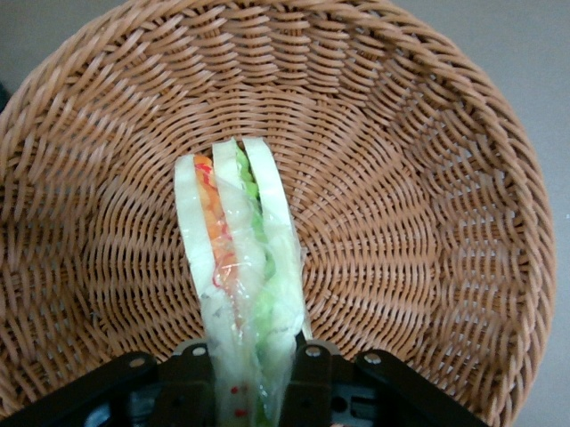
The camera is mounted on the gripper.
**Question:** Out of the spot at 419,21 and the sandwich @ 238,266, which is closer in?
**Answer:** The sandwich @ 238,266

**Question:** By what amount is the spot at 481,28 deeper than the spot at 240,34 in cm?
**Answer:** 4.5 cm

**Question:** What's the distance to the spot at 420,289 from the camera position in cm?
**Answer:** 21.1 cm

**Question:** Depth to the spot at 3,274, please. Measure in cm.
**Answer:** 17.4 cm

